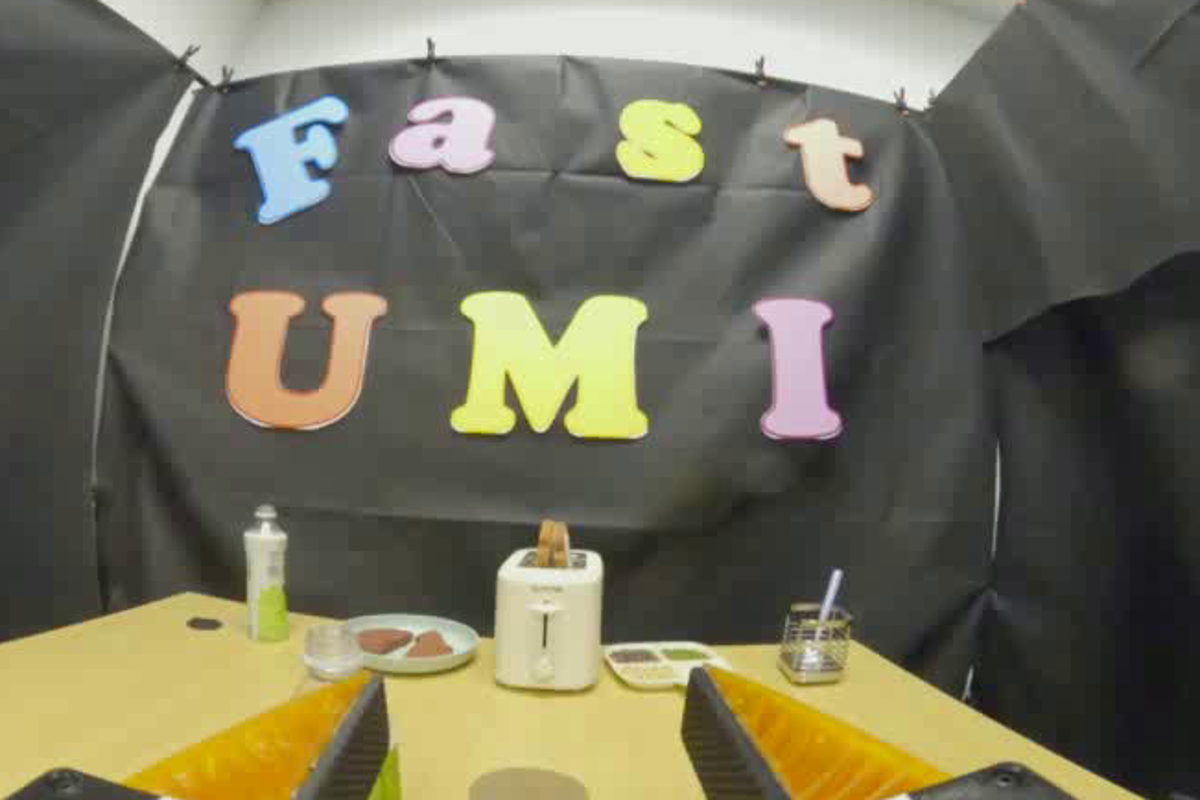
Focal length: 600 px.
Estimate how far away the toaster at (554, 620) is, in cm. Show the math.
Actual size: about 11.7 cm
Opposite edges: (496, 620), (600, 620)
Size in the image = 600 - 496 = 104 px
Distance = focal length * actual size / size in the image = 600 * 11.7 / 104 = 67.5 cm
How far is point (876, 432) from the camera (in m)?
0.996
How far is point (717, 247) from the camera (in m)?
1.019
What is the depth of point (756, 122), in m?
1.042
